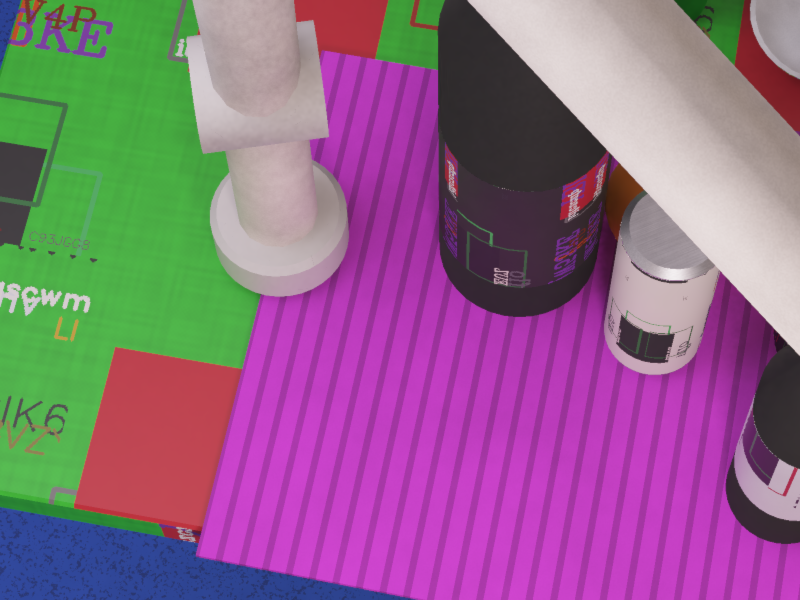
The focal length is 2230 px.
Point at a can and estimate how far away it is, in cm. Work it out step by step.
Pixel: (657, 292)
Edge pixels: (612, 276), (713, 293)
Span in the image = sqrt((713 - 612)^2 + (293 - 276)^2) = 102 px
True span: about 5.2 cm
Distance from the camera = focal length * true span / span in the image = 2230 * 5.2 / 102 = 113.7 cm
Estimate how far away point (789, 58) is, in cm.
127.9
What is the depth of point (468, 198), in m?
1.112
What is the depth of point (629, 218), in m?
1.097
